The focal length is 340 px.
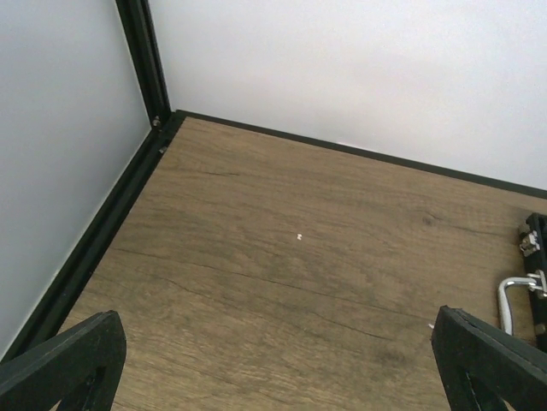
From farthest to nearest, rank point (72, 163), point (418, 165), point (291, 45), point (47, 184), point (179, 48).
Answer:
point (418, 165) > point (179, 48) > point (291, 45) > point (72, 163) > point (47, 184)

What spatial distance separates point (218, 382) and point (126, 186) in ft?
1.006

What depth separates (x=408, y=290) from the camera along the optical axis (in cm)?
39.0

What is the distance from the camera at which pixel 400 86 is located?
441 mm

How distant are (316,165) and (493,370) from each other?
43.3 centimetres

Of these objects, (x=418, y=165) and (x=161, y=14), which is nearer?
(x=161, y=14)

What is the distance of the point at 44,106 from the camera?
0.345 meters

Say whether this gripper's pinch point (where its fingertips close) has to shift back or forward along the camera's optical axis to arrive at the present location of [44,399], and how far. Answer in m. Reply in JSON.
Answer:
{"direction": "back", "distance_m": 0.031}

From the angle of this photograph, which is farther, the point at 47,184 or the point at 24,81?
the point at 47,184

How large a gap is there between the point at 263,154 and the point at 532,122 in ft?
1.192

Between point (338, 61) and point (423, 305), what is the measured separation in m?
0.318

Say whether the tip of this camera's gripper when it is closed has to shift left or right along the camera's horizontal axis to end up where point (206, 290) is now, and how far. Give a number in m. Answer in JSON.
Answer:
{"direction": "left", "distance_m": 0.079}

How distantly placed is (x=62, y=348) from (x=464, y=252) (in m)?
0.458

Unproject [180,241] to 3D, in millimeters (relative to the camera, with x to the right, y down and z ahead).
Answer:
(-115, 40, 402)

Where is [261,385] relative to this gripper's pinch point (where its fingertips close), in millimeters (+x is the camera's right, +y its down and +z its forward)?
(-15, 136, 225)

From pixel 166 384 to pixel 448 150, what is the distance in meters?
0.483

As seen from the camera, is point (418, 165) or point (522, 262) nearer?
point (522, 262)

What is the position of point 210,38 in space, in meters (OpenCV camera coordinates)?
(-0.089, -0.229, 0.449)

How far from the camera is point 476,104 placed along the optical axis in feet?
1.432

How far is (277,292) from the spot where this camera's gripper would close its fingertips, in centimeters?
28.7

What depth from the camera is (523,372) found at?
2.41 inches

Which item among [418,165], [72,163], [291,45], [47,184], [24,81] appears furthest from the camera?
[418,165]

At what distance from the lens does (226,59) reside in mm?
470

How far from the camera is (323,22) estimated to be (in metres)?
0.400

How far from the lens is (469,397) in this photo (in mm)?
79

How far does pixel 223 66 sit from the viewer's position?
479mm

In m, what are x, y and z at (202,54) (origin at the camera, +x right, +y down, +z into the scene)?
(-0.106, -0.218, 0.472)
